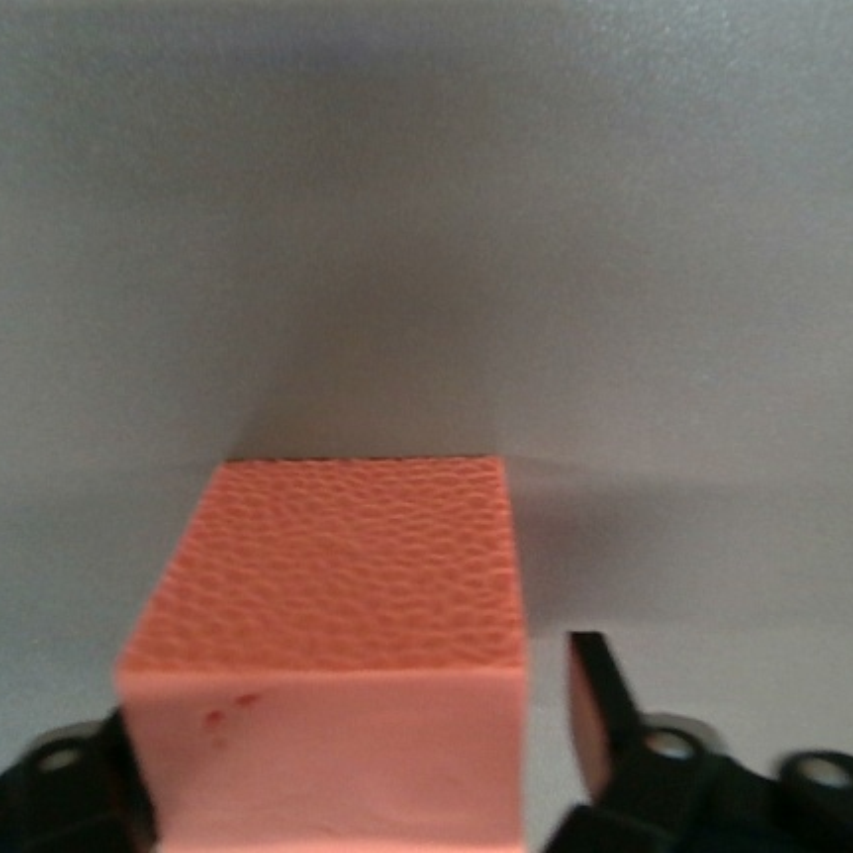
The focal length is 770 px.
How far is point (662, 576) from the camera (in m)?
0.175
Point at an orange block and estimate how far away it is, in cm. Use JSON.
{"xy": [321, 669], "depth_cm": 10.3}
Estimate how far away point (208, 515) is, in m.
0.142
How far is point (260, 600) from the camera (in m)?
0.118
